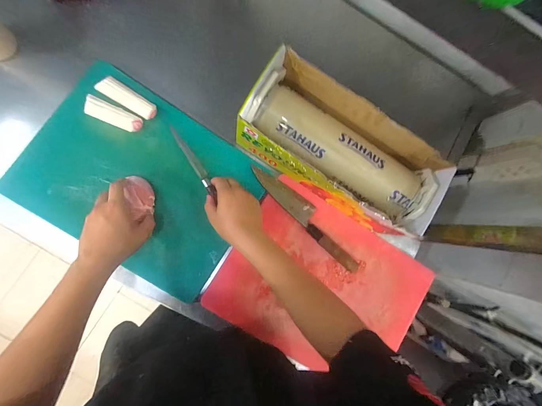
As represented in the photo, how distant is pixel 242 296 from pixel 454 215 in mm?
646

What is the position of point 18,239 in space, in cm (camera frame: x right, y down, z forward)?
(-125.9, 18.5, 130.6)

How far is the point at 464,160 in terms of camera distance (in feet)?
2.21

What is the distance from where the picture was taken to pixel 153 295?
50.5 centimetres

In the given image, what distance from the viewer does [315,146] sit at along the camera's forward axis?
17.92 inches

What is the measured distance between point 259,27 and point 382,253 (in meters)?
0.73

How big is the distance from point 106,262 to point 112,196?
4.02 inches

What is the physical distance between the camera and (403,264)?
549mm

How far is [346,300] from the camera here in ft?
1.73

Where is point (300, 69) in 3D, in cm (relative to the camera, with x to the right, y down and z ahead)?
(5.0, -22.6, 44.4)

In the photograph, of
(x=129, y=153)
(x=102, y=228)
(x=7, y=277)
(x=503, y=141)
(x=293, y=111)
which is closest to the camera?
(x=102, y=228)

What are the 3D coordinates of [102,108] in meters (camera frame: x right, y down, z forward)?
(-0.297, -0.167, 0.461)

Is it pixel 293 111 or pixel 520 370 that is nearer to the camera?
pixel 293 111

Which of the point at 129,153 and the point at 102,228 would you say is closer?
the point at 102,228

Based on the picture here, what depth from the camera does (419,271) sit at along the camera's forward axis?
1.810 feet

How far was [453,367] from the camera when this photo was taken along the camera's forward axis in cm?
57.2

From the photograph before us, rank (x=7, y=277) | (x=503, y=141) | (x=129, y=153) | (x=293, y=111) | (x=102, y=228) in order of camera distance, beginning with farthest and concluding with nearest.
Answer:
(x=7, y=277), (x=503, y=141), (x=129, y=153), (x=293, y=111), (x=102, y=228)

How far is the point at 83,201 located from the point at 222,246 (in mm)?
267

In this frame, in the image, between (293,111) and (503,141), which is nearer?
(293,111)

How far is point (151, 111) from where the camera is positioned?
0.48 metres

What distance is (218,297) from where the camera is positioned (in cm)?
50.3

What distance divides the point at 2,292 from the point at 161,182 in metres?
1.41
